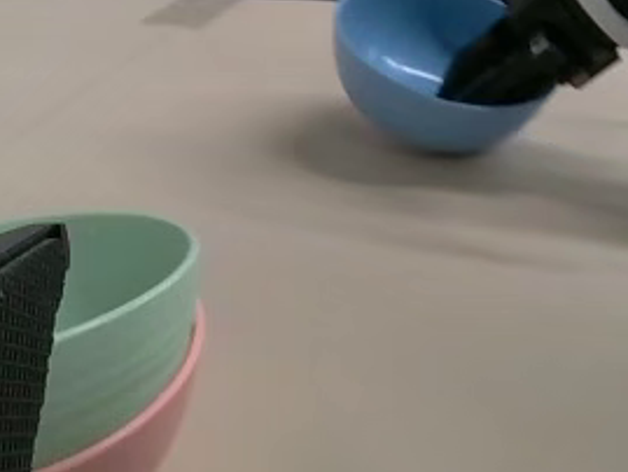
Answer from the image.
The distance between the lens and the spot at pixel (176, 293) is 0.249 meters.
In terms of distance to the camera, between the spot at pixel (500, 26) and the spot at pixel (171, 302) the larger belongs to the spot at pixel (500, 26).
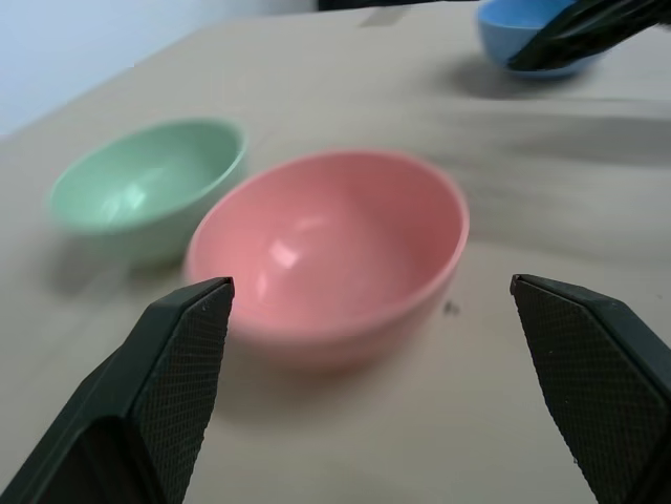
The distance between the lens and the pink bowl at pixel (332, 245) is 0.262 meters.
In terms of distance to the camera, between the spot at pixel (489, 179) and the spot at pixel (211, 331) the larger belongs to the spot at pixel (489, 179).
